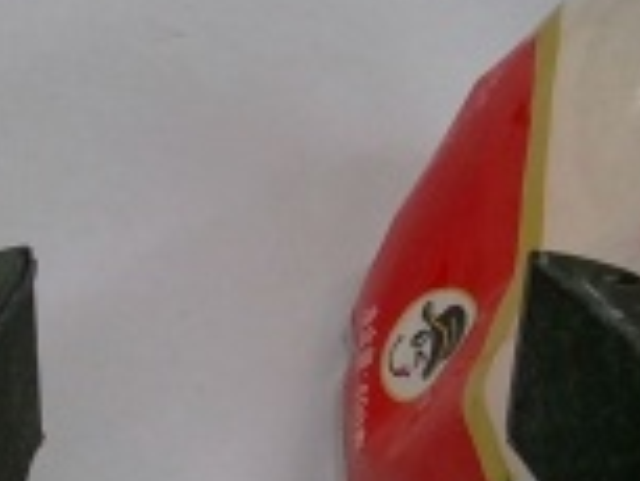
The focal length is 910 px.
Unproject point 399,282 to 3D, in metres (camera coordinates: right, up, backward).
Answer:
(0.015, -0.008, -0.179)

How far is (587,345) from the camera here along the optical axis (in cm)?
9.3

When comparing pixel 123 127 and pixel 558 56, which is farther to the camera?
pixel 123 127

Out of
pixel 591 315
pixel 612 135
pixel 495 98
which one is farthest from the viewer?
pixel 495 98

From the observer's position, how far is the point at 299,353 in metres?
0.201

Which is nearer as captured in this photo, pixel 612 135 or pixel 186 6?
pixel 612 135

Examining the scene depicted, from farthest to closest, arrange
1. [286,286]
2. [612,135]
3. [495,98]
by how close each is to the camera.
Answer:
[286,286], [495,98], [612,135]

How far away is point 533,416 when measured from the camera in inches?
4.04

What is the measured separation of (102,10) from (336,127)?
0.226 ft

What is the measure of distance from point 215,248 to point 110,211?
2.5 cm

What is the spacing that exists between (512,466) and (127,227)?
11.9cm

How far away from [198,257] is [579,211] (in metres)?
0.086

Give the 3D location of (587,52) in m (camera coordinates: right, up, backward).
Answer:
(0.046, 0.033, -0.170)

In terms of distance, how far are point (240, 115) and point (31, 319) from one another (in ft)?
0.460

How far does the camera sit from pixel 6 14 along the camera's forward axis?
225 millimetres

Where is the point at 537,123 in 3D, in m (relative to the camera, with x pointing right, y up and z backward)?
(0.038, 0.020, -0.170)

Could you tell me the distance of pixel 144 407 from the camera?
0.180 m

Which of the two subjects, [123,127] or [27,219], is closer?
[27,219]

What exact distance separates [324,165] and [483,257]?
7.8cm

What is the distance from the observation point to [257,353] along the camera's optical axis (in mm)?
197

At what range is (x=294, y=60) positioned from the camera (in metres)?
0.253

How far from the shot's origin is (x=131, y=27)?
9.36 inches

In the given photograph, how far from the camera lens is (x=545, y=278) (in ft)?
0.329
